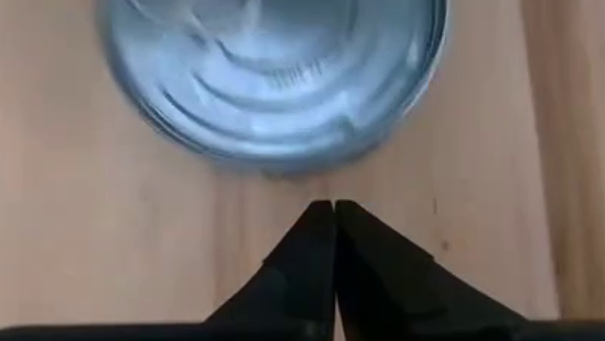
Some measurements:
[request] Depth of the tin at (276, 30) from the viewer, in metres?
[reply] That's 0.124 metres.
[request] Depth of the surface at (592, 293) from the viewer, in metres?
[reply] That's 0.145 metres.
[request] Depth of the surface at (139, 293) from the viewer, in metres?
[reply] That's 0.147 metres.
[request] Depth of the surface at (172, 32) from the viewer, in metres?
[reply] That's 0.123 metres.
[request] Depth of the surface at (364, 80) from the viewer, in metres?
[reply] That's 0.127 metres.
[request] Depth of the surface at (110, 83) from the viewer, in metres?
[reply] That's 0.153 metres.
